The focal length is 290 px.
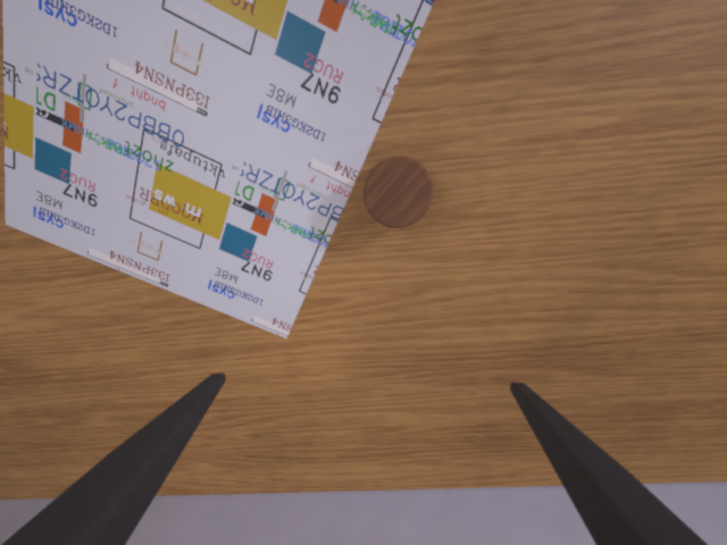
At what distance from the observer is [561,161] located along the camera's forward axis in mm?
171

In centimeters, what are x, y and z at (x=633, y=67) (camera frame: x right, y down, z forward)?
(14.5, -11.0, 15.3)

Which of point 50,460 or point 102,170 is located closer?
point 102,170

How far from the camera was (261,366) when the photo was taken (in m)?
0.237

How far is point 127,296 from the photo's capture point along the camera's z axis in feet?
0.714

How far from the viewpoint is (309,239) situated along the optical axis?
0.195 meters

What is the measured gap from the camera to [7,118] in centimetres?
17.5

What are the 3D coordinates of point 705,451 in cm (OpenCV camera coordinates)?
(30.0, 15.7, 25.1)

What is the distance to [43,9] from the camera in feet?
0.506

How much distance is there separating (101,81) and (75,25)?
0.087ft

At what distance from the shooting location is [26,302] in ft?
0.732

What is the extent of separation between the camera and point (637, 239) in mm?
186

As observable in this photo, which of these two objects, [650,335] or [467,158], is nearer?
[467,158]

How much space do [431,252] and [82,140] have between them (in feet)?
0.761

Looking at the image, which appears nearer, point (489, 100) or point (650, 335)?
point (489, 100)

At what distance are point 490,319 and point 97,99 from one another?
290mm

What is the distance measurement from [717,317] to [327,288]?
0.916 feet

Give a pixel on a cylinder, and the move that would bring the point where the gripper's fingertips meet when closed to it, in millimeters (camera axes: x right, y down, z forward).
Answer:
(398,192), offset (19, -82, 65)
